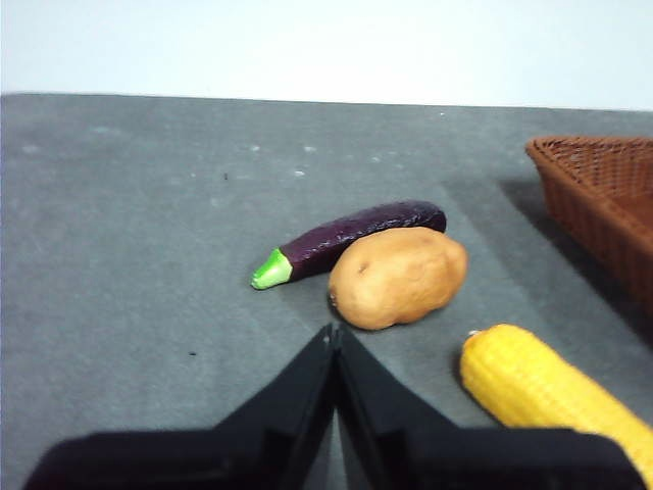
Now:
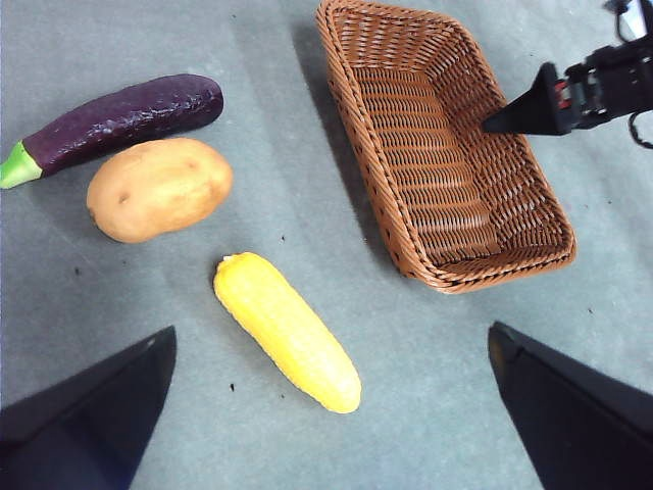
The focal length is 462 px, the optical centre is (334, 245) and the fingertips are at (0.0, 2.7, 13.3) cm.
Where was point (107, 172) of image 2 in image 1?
[349, 250]
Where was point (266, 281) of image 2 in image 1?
[531, 346]
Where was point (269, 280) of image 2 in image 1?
[535, 346]
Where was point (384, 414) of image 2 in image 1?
out of view
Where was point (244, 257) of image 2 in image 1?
[496, 327]
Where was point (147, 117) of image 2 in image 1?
[380, 226]
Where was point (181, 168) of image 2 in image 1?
[416, 241]
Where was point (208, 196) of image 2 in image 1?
[444, 270]
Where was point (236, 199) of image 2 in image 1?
[470, 302]
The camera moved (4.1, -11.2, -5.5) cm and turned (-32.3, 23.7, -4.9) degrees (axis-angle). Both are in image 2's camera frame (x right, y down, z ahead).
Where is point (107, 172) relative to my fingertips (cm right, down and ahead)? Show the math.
Same point in image 1: (349, 250)
Lens distortion: small
Without the rotation = (349, 250) rotated by (32.3, -23.7, 4.9) degrees = (140, -66)
Parallax in y = -66 - 172 = -238 px
Pixels from centre = -66 - 245 = -311 px
Depth = (focal length · move down - pixels from centre · move ahead) / parallax = (462 · (-11.2) - (-311) · (-5.5)) / (-238) = (-5174.4 - 1710.5) / (-238) = -6884.9 / (-238) = 28.9 cm
Right of the camera = (x - centre x) · depth / focal length = (107 - 334) · 28.9 / 462 = -14.2 cm
Down from the camera = (y - centre y) · depth / focal length = (172 - 245) · 28.9 / 462 = -4.6 cm
From the fingertips = (right, down, depth) - fingertips = (-14.2, -4.6, 28.9) - (0.0, 2.7, 13.3) = (-14.2, -7.3, 15.6) cm
Between the fingers? no
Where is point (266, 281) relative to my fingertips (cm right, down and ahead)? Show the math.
Same point in image 1: (531, 346)
Lens distortion: small
Without the rotation = (531, 346) rotated by (32.3, -23.7, 4.9) degrees = (330, 84)
Parallax in y = 84 - 281 = -197 px
Pixels from centre = 84 - 245 = -161 px
Depth = (focal length · move down - pixels from centre · move ahead) / parallax = (462 · (-11.2) - (-161) · (-5.5)) / (-197) = (-5174.4 - 885.5) / (-197) = -6059.9 / (-197) = 30.8 cm
Right of the camera = (x - centre x) · depth / focal length = (266 - 334) · 30.8 / 462 = -4.5 cm
Down from the camera = (y - centre y) · depth / focal length = (281 - 245) · 30.8 / 462 = 2.4 cm
From the fingertips = (right, down, depth) - fingertips = (-4.5, 2.4, 30.8) - (0.0, 2.7, 13.3) = (-4.5, -0.3, 17.5) cm
Between the fingers? no
